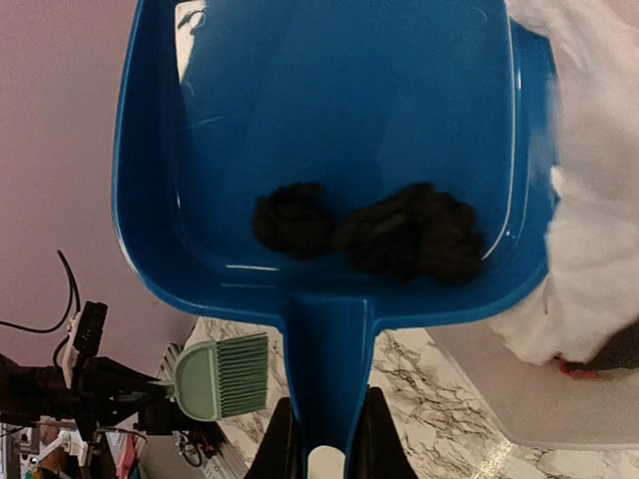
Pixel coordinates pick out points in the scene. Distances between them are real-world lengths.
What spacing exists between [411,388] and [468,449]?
0.351ft

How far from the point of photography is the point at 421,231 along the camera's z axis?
0.09m

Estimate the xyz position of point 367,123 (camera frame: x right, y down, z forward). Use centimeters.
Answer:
(1.8, -3.6, 10.3)

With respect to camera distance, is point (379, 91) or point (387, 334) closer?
point (379, 91)

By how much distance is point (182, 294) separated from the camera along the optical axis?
0.244 ft

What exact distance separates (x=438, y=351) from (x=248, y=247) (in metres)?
0.35

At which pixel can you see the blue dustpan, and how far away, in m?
[329, 150], 0.105 m

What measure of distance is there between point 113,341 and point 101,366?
1.566ft

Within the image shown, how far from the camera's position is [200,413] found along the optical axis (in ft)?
1.21

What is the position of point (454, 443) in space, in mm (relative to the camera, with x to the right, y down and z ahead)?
(166, 238, 326)

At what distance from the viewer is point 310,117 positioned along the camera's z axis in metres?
0.10

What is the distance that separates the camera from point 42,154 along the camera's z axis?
0.49 m

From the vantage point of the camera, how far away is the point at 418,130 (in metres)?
0.10

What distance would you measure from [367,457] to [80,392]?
0.33m

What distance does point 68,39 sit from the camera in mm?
444

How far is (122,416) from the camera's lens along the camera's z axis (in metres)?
0.31

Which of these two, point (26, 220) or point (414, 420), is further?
point (26, 220)

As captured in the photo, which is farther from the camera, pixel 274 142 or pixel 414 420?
pixel 414 420
